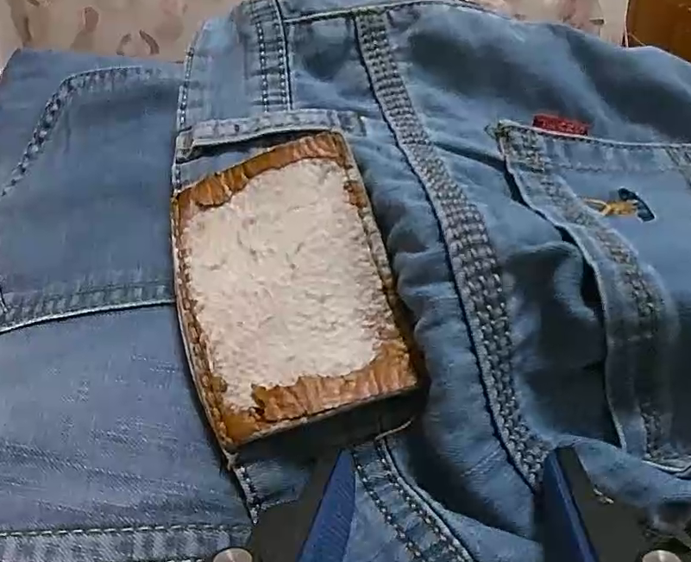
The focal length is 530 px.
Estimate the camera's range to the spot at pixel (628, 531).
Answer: 7.2 centimetres
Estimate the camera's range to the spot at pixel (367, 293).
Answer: 11.8 centimetres
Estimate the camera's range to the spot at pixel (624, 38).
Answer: 173.3 centimetres
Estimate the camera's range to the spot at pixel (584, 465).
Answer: 9.7 centimetres
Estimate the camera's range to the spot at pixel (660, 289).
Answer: 10.8 centimetres
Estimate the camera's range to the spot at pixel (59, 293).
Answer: 13.7 centimetres
